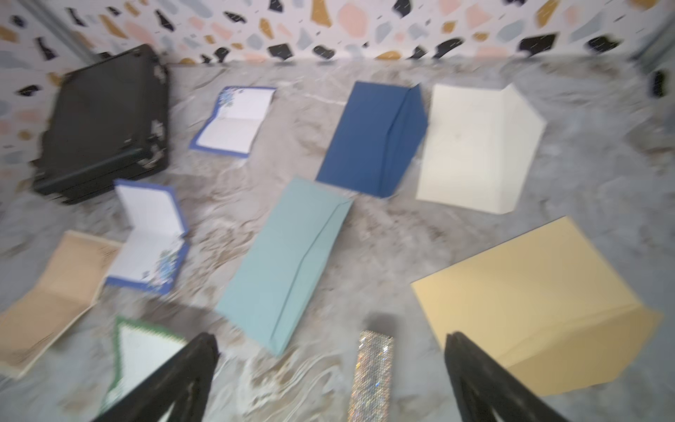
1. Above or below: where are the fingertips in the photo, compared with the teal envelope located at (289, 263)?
below
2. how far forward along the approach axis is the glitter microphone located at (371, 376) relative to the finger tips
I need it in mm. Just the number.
84
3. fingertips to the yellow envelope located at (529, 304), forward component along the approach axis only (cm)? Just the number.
13.9
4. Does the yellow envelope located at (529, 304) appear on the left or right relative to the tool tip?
right
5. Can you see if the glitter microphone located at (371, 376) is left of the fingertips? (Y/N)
N
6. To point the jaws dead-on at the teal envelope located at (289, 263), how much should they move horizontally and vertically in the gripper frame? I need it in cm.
left: 6.5, down: 12.9
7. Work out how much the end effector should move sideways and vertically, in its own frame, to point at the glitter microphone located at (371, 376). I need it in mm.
right: 38, down: 163
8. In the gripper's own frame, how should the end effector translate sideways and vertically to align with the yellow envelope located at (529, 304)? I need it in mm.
right: 227, down: 126
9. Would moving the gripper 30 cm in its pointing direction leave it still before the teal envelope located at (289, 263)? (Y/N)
N
